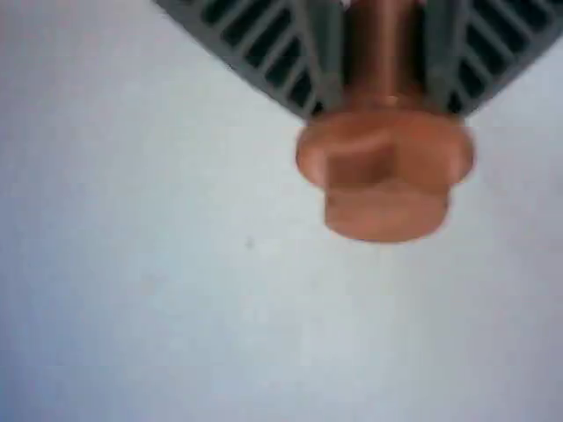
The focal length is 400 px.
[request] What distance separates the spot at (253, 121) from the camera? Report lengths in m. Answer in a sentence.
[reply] Along the camera's viewing axis, the spot at (253, 121) is 0.139 m out.
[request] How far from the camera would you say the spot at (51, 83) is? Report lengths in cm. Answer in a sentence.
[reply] The distance from the camera to the spot at (51, 83) is 13.4 cm.
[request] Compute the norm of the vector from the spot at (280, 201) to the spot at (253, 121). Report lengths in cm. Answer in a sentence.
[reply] Between the spot at (280, 201) and the spot at (253, 121), the distance is 3.1 cm.
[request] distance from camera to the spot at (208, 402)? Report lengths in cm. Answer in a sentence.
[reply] The estimated depth of the spot at (208, 402) from the camera is 19.4 cm.
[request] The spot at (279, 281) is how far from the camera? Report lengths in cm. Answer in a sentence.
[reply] In camera coordinates, the spot at (279, 281) has a depth of 16.5 cm.
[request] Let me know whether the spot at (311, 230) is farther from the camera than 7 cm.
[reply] yes
